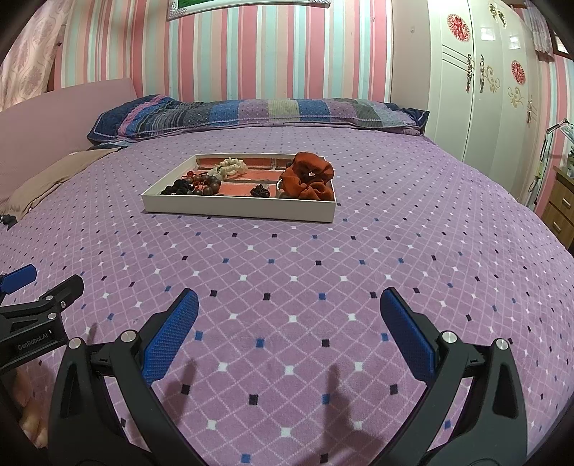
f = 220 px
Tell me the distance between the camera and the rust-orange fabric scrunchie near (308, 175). 33.1 centimeters.
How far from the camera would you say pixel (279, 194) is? 34.8 centimeters.
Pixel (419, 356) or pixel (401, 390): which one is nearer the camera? Pixel (419, 356).
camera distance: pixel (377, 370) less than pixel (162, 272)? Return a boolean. True
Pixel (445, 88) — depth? 89.6 centimeters.
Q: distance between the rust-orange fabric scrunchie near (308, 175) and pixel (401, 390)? 30.0 centimeters.
